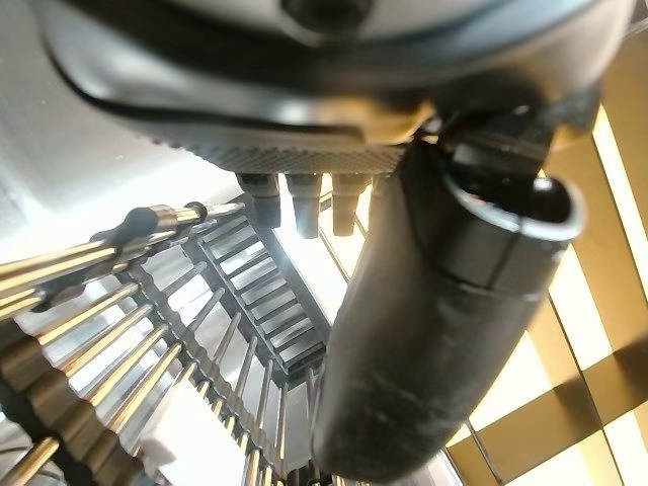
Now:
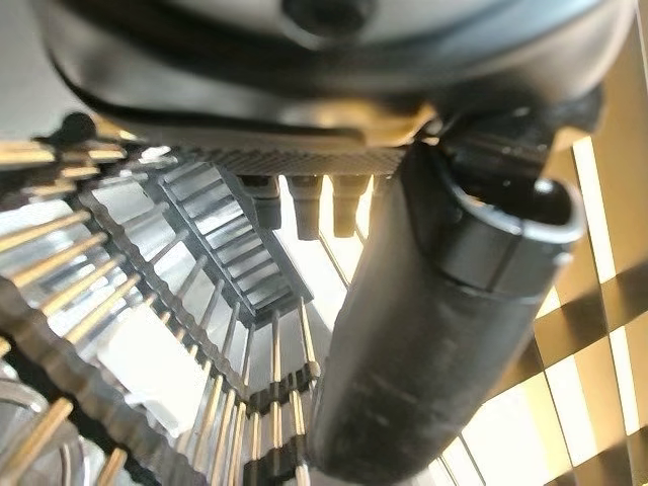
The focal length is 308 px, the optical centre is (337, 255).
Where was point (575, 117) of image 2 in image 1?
on the gripper
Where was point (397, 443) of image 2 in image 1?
on the gripper
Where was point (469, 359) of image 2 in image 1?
on the gripper
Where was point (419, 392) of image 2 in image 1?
on the gripper
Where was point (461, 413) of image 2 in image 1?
on the gripper
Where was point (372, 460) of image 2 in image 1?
on the gripper
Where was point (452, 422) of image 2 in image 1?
on the gripper
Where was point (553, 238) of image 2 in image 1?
on the gripper
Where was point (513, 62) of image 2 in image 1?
on the gripper
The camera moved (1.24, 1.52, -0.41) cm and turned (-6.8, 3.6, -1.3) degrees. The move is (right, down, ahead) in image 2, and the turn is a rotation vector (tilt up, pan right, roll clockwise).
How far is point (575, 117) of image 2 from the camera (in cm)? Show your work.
Match in image 1: it moves with the camera, so can't triangulate
Depth ≈ 5.2 cm
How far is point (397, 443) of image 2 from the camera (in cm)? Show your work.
Match in image 1: it moves with the camera, so can't triangulate
Depth ≈ 7.3 cm
